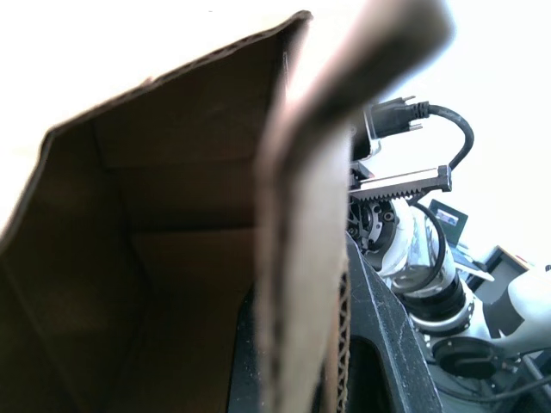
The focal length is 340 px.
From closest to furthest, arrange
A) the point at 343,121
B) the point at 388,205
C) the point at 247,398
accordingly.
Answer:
the point at 247,398 → the point at 343,121 → the point at 388,205

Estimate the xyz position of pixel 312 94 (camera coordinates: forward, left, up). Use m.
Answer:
(0.067, -0.007, 0.022)

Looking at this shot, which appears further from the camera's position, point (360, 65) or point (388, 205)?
point (388, 205)

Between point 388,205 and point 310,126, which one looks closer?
point 310,126

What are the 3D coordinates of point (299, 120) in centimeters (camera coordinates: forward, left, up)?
(6.8, -0.4, 1.7)

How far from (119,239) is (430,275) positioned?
0.828 feet

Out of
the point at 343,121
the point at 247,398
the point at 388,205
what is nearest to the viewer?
the point at 247,398

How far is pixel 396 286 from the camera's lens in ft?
0.974

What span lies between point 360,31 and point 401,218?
183 millimetres

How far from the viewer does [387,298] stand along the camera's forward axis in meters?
0.062

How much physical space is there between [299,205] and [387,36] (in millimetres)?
65

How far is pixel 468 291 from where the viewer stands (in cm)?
33.4

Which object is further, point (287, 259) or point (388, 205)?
point (388, 205)

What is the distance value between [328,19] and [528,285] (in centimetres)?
33.1

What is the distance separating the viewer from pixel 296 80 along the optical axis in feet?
0.232

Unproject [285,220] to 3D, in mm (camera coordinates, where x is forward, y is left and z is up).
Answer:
(56, -1, -3)

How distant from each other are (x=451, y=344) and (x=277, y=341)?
1.128 feet

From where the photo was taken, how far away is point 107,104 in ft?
0.164

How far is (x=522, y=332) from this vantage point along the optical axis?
29.6cm

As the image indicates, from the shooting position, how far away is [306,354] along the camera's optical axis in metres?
0.050

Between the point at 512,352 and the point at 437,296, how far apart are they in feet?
0.273

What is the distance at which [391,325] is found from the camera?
59mm

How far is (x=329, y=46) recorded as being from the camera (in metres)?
0.070
